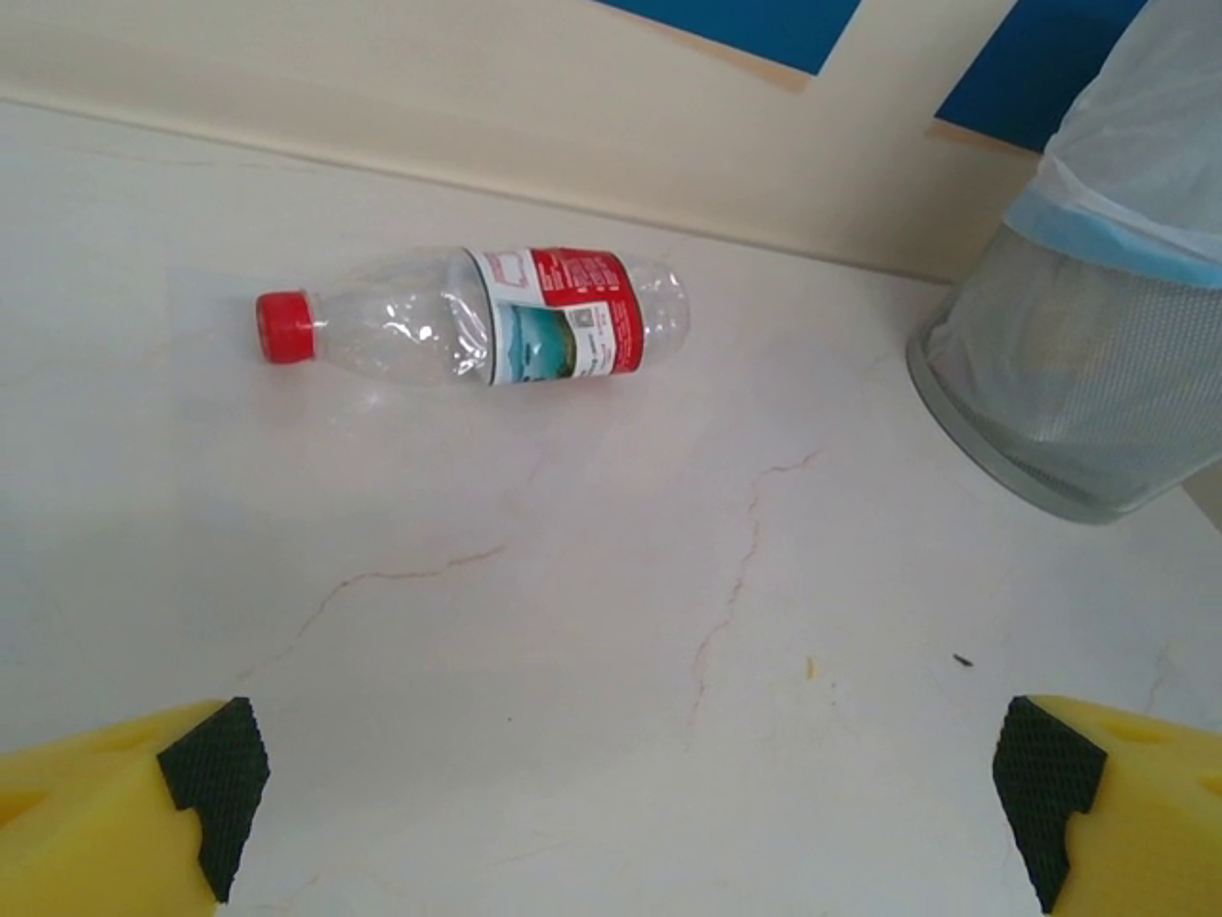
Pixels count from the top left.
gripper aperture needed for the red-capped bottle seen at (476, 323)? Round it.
Approximately 0.07 m

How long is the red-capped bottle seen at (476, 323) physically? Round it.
Approximately 0.22 m

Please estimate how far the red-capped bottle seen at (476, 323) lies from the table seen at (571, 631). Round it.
Approximately 0.15 m

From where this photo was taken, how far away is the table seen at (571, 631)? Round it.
Approximately 0.32 m

